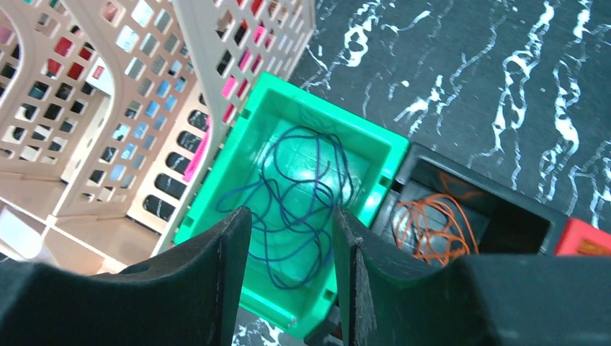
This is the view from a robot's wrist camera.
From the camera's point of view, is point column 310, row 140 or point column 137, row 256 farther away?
Point column 310, row 140.
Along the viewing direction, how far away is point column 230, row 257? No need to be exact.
107 millimetres.
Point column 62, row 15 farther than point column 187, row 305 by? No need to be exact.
172 millimetres.
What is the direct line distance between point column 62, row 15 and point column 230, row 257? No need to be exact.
262 millimetres.
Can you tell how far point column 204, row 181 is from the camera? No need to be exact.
228 millimetres.
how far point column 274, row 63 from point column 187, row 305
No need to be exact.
224 millimetres.
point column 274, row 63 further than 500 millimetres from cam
No.
